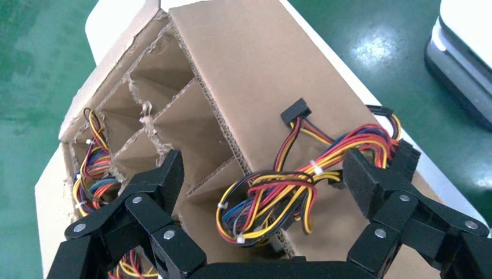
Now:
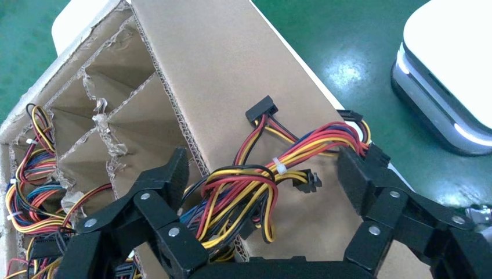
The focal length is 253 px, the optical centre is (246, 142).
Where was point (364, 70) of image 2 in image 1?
[394, 48]
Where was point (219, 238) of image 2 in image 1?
[265, 230]
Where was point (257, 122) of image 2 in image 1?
[292, 124]
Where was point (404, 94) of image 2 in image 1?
[439, 72]
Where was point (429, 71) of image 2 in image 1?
[468, 48]
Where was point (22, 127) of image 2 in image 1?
[78, 128]
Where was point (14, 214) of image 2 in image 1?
[80, 204]
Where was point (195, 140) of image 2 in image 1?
[236, 142]
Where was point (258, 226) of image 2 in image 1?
[297, 219]
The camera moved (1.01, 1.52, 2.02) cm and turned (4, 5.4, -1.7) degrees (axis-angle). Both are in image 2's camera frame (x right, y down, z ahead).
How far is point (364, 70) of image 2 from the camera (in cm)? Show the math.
In image 1: (394, 48)
Lens distortion: small
Without the rotation = (394, 48) rotated by (-4, -5.4, 1.7) degrees = (363, 75)
Shift in y = 75 - 70 = 5 px, too small to triangulate
Estimated depth ≈ 104.3 cm
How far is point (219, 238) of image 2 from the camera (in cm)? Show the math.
In image 1: (265, 230)
Lens distortion: small
Without the rotation = (265, 230) rotated by (-4, -5.4, 1.7) degrees = (238, 250)
Shift in x = 238 - 219 = 19 px
Pixels from centre = 238 - 246 = -8 px
Depth = (focal length * move right - pixels from centre * move ahead) / shift = (253 * 1.01 - (-8) * 2.02) / 19 = (255.53 - (-16.16)) / 19 = 271.69 / 19 = 14.3 cm
